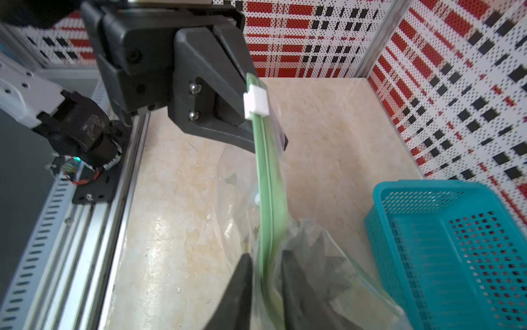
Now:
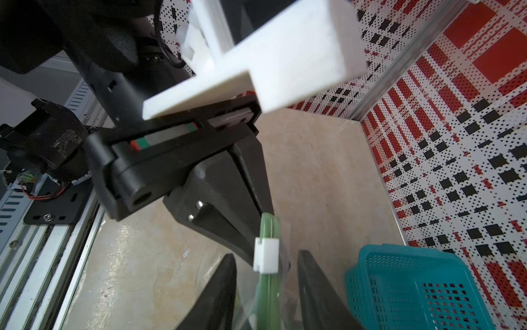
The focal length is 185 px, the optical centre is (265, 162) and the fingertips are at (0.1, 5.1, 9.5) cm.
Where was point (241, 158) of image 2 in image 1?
[222, 37]
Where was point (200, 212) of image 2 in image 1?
[197, 105]
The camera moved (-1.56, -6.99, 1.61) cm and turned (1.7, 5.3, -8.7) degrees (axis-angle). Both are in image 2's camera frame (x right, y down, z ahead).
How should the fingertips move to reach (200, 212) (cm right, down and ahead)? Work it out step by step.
Same point in image 1: (197, 105)
Lens distortion: small
Corrected for the turn = (197, 105) rotated by (-1.7, -5.3, 8.7) degrees = (187, 98)
Disparity in y = 98 − 212 = -114 px
Pixels from centre = 98 − 162 = -64 px
Depth = (focal length × move down − pixels from centre × move ahead) ÷ disparity = (185 × (-6.99) − (-64) × 1.61) ÷ (-114) = (-1293.15 − (-103.04)) ÷ (-114) = -1190.11 ÷ (-114) = 10.4 cm
Right of the camera ≈ -3.7 cm
Down from the camera ≈ 2.6 cm
Offset = (right, down, depth) − fingertips = (-3.7, 2.6, 10.4) − (0.1, 5.1, 9.5) = (-3.8, -2.5, 0.9) cm
Between the fingers? no
